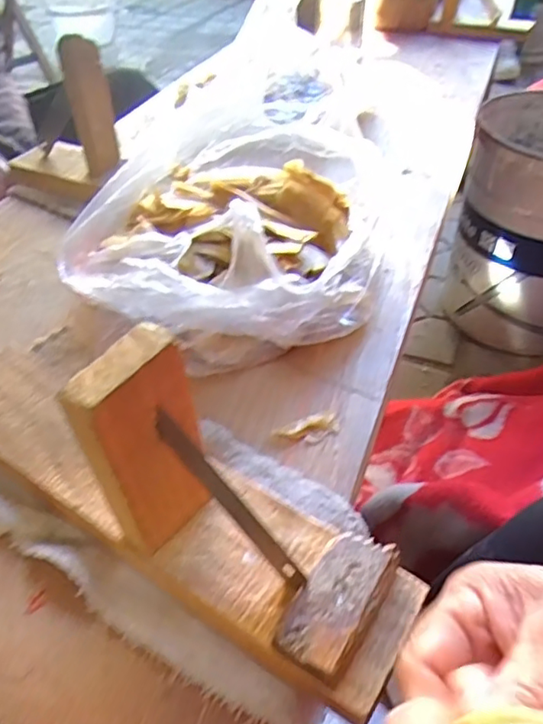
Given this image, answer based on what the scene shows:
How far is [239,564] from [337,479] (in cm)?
7.8

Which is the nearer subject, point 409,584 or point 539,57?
point 409,584

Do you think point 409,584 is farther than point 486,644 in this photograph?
Yes

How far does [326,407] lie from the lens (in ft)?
1.138

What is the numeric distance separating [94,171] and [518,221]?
64.4cm

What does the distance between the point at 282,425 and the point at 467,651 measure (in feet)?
0.547

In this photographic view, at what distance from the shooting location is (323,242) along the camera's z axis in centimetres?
43.2

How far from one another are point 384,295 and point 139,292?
0.180m

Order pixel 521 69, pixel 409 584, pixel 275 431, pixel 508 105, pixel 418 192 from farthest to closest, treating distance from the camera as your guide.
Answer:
pixel 521 69, pixel 508 105, pixel 418 192, pixel 275 431, pixel 409 584

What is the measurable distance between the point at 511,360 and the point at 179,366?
96.6cm

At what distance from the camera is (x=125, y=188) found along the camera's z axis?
1.308 ft

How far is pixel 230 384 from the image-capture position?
1.185 ft

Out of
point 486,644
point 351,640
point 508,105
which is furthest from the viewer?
point 508,105

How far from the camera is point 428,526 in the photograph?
56.8cm

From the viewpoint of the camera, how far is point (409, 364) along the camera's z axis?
102.9 cm

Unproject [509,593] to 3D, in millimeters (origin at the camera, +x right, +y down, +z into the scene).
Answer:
(82, 80, 201)

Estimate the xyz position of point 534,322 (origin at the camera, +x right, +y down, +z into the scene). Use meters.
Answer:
(0.452, -0.068, 0.987)

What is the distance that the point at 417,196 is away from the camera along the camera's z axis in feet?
1.769

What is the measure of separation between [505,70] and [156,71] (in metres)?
1.465

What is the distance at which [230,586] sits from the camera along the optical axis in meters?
0.247

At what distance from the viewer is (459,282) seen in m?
1.043

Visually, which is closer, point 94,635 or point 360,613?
point 360,613

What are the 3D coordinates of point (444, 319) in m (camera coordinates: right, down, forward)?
(0.337, -0.083, 1.126)
